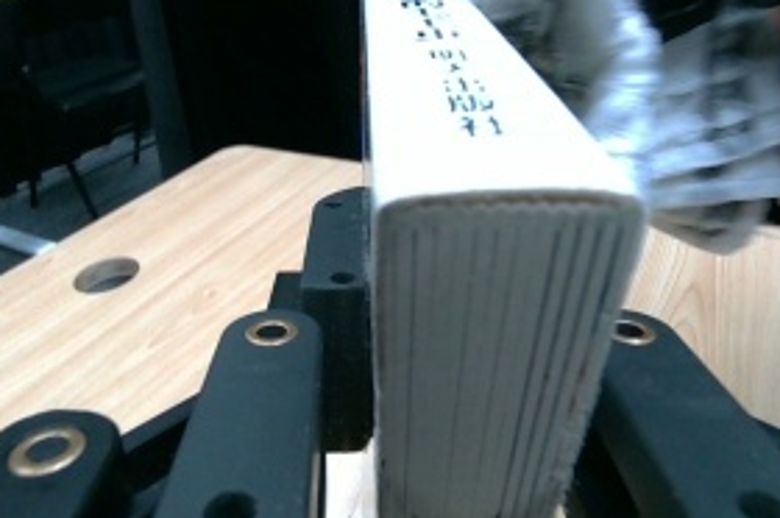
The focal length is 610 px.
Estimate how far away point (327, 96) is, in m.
1.431
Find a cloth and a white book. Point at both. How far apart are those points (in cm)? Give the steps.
Cloth: pixel (695, 107), depth ≈ 15.0 cm
White book: pixel (505, 201), depth ≈ 4.8 cm
Difference in the image plane ≈ 7.7 cm
Depth difference = 15.0 - 4.8 = 10.2 cm
Total distance = √(difference in the image plane² + depth difference²) = √(7.7² + 10.2²) = 12.8 cm
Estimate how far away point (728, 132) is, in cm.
15.1
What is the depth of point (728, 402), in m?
0.063
